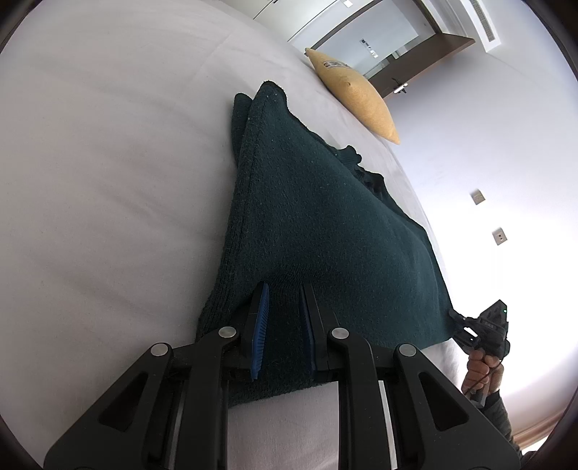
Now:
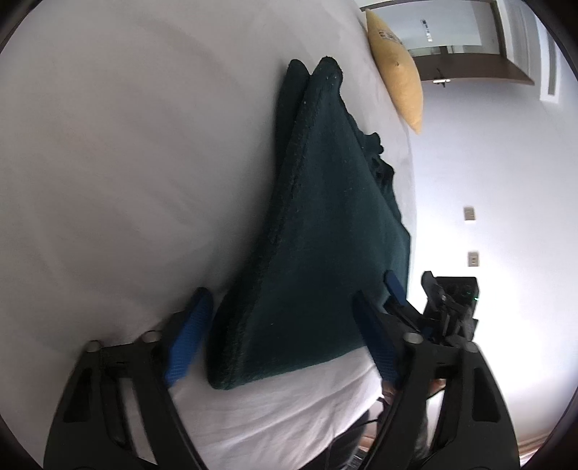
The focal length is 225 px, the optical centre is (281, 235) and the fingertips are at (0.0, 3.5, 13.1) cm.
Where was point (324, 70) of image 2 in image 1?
[264, 91]
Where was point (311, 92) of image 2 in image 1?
[254, 109]
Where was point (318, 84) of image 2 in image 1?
[259, 102]
